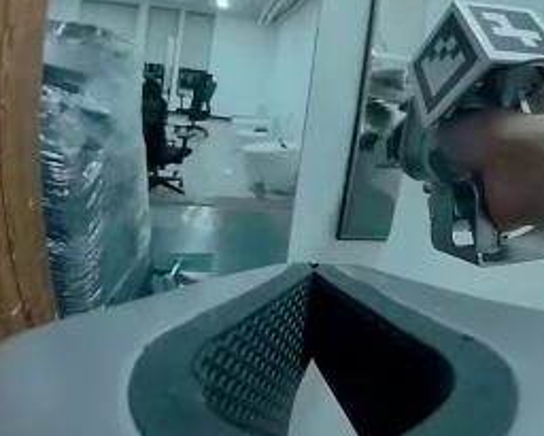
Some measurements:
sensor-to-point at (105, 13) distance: 10.1 ft
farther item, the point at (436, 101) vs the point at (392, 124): the point at (392, 124)
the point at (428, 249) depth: 1.3 ft
